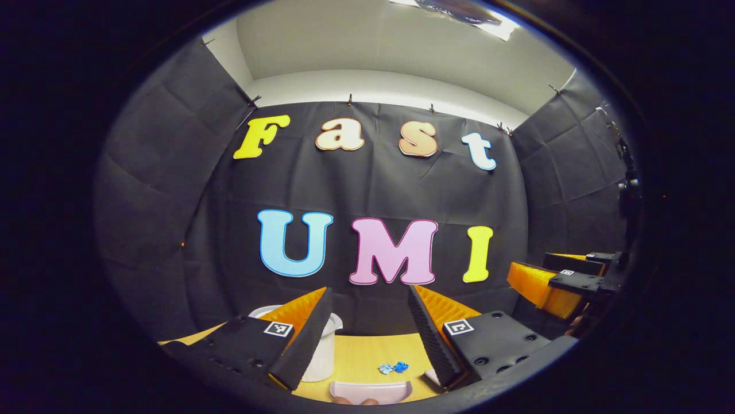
- From this vantage point, how far off is the spot at pixel (509,216)?
[A] 1370 mm
[B] 702 mm
- B
- Straight-line distance, the spot at pixel (345,178) to the spot at pixel (518,249)?
[A] 919 mm
[B] 508 mm
- A
- If you measured straight from the spot at pixel (233,216) to the spot at pixel (509,216) with a ruler, what would you get?
[A] 1274 mm
[B] 2381 mm
- A
- What's the range from the camera to the spot at pixel (345,178)?
[A] 335 mm
[B] 1480 mm
[C] 3108 mm
[D] 704 mm
- D
- Compute the depth of the spot at pixel (518,249) in camera coordinates.
[A] 1285 mm
[B] 668 mm
[C] 2471 mm
- B
- Camera distance of the spot at pixel (233,216)?
[A] 640 mm
[B] 1142 mm
[C] 358 mm
- A
- Is the spot at pixel (446,338) or the spot at pixel (383,134) the nearer one?
[A] the spot at pixel (446,338)
[B] the spot at pixel (383,134)
- A
